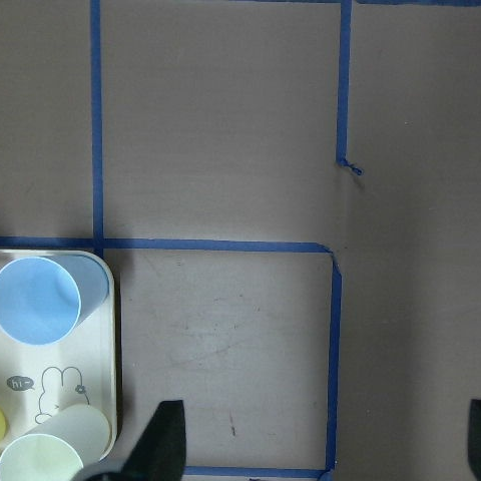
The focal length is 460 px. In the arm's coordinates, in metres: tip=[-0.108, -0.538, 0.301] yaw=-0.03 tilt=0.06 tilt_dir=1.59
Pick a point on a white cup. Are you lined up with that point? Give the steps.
White cup: pixel (70, 441)
Where the gripper would land: (311, 284)
Gap right in the image ≈ -0.215 m
Gap up in the image ≈ -0.125 m
Image right, in the arm's axes = (cos(yaw), sin(yaw)) = (cos(-0.03), sin(-0.03)) = (1.000, -0.030)
Image up, in the arm's axes = (-sin(yaw), cos(yaw)) = (0.030, 1.000)
Move = gap right × image right + gap up × image up = -0.215 × (1.000, -0.030) + (-0.125) × (0.030, 1.000) = (-0.219, -0.119) m
Target = tip + move = (-0.108, -0.538) + (-0.219, -0.119) = (-0.327, -0.657) m
Length of the move = √((-0.219)² + (-0.119)²) = 0.249 m
Lined up (within 0.02 m)? 0.249 ≥ 0.02, so no
